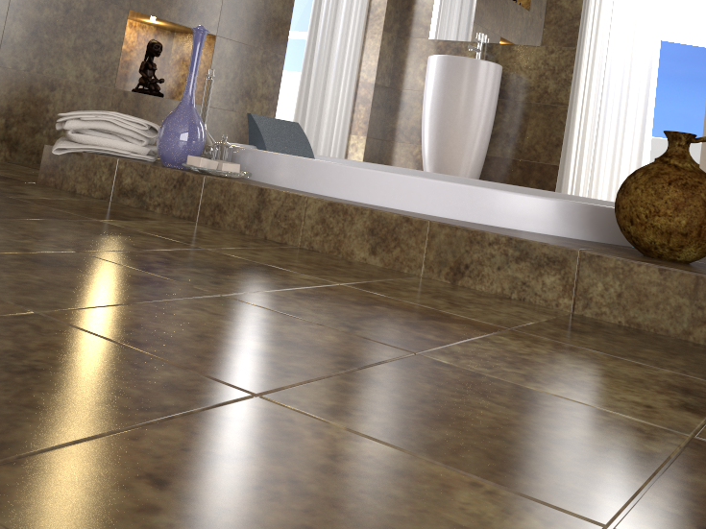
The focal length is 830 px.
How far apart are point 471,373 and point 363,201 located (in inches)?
41.9

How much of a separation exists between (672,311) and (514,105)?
3648 millimetres

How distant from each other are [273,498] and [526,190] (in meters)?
3.17

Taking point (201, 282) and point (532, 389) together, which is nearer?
point (532, 389)

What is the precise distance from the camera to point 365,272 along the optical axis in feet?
5.91

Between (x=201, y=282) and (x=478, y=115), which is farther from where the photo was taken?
(x=478, y=115)

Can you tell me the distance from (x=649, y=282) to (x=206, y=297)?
0.85m

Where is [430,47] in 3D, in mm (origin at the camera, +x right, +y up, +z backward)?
(520, 1411, -5355)

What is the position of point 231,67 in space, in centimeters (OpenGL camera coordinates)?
(-62, 99, -415)

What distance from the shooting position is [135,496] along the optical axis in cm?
59

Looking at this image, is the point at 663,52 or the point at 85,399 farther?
the point at 663,52

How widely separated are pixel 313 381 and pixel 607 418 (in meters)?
0.33

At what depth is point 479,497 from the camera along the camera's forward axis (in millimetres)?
695

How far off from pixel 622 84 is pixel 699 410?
3957 millimetres

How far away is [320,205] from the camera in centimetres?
201

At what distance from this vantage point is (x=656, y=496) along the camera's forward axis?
30.1 inches

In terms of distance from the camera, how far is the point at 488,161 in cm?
519

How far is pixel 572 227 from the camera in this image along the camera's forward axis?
79.5 inches

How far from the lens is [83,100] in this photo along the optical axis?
11.2 feet

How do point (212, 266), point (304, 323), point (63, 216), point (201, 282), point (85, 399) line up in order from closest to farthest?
point (85, 399), point (304, 323), point (201, 282), point (212, 266), point (63, 216)

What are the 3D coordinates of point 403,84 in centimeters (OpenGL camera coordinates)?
(34, 118, -547)

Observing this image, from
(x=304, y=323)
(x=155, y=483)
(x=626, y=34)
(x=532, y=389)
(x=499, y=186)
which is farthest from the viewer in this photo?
(x=626, y=34)

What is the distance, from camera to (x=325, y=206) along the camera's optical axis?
2002mm
